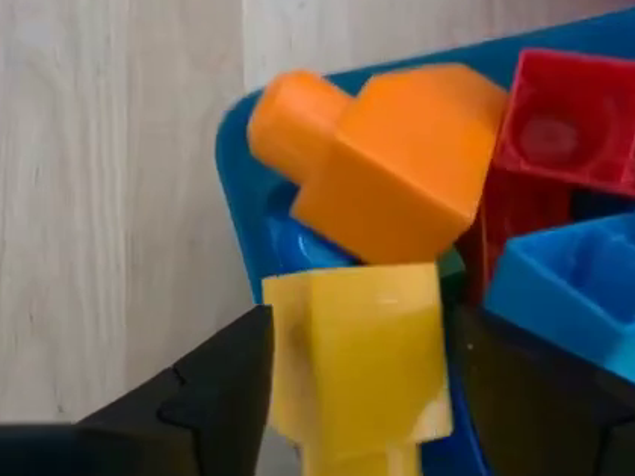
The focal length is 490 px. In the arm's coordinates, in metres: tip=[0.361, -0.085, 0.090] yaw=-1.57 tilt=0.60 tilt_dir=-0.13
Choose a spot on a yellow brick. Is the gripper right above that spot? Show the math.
Yellow brick: at (362, 361)
Going straight down, the gripper lands at: (362, 324)
Error right in the image: about -0.002 m
Error up in the image: about -0.008 m
Image right, in the arm's axes = (cos(yaw), sin(yaw)) = (cos(-1.57), sin(-1.57)) = (0.001, -1.000)
Image up, in the arm's axes = (-sin(yaw), cos(yaw)) = (1.000, 0.001)
Move = error right * image right + error up * image up = -0.002 * (0.001, -1.000) + (-0.008) * (1.000, 0.001) = (-0.008, 0.002) m
Goal = tip + move = (0.361, -0.085) + (-0.008, 0.002) = (0.353, -0.083) m
Distance to move = sqrt((-0.008)^2 + 0.002^2) = 0.008 m
Lined up (within 0.02 m)? 0.008 < 0.02, so yes
